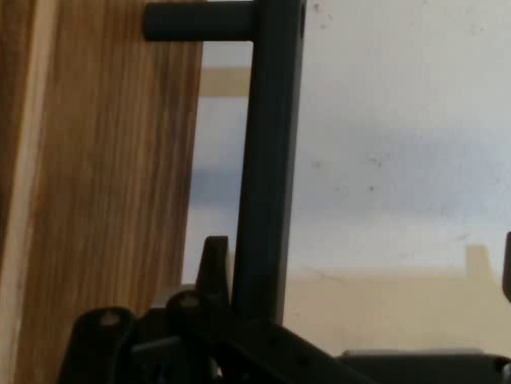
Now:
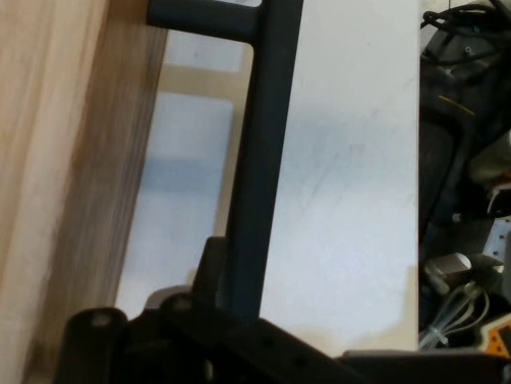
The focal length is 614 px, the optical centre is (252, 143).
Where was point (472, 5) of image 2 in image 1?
out of view
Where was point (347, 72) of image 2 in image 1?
out of view
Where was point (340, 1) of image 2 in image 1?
out of view
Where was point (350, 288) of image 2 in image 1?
out of view
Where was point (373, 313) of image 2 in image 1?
out of view
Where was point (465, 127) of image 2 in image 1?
out of view
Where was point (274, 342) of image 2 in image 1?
on the gripper
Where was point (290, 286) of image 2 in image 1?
out of view
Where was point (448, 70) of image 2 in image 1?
out of view
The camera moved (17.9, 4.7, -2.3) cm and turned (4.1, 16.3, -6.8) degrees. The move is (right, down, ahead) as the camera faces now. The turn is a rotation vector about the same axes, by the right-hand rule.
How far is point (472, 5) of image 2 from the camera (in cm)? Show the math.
Match in image 1: out of view, so can't triangulate
Depth by eye ≈ 78.0 cm
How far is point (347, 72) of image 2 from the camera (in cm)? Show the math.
Match in image 1: out of view, so can't triangulate
Depth by eye ≈ 28.9 cm
